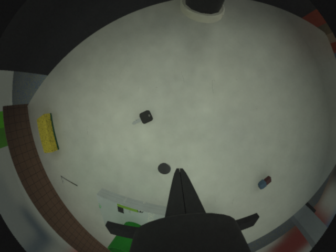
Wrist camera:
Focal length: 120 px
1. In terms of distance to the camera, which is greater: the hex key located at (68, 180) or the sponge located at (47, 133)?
hex key
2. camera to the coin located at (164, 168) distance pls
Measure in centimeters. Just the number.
20.6
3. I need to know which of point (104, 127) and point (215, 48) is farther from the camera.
point (104, 127)
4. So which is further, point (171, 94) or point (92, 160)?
point (92, 160)
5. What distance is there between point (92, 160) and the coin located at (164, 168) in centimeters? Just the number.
16.7
